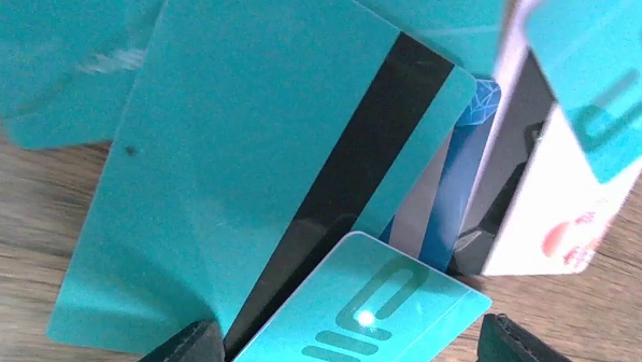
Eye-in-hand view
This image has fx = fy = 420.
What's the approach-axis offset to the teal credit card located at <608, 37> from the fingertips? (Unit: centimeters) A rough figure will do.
2 cm.
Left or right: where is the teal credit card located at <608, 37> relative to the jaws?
Right.
